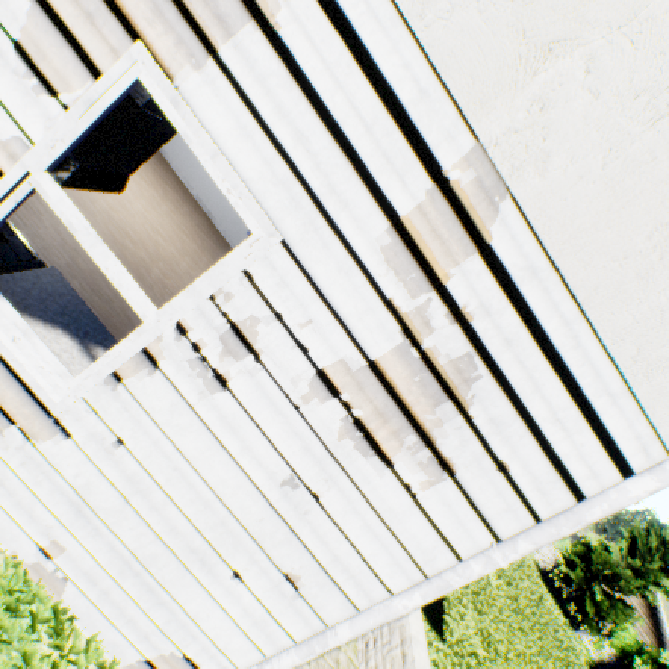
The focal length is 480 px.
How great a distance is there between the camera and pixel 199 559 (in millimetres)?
2746

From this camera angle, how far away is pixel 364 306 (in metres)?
2.37

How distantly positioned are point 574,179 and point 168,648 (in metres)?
3.47

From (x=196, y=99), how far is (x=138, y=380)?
4.57ft

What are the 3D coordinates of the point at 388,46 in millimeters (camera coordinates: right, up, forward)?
(213, 1188, 2132)

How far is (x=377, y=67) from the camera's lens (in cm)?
215

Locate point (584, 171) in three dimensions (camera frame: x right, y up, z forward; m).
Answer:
(1.06, 0.68, 2.21)

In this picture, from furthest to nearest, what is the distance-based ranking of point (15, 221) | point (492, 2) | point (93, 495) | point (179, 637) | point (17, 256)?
point (15, 221) > point (17, 256) > point (179, 637) > point (93, 495) > point (492, 2)

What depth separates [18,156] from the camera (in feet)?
7.47

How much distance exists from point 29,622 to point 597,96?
400 centimetres

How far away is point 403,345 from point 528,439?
806mm

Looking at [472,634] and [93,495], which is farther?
[472,634]

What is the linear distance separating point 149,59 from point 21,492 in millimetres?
2441

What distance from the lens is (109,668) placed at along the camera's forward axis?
285 cm

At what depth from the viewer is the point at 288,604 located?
2.79 m

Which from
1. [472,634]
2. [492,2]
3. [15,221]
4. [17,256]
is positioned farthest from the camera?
[472,634]

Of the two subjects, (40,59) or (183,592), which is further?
(183,592)

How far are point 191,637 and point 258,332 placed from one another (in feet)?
6.75

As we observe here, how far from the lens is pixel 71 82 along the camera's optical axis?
220 centimetres

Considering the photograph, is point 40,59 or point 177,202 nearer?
point 40,59

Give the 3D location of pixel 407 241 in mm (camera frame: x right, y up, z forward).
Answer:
(329, 420, 2301)

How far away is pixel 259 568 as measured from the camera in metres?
2.74

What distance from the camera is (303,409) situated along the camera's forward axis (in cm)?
250
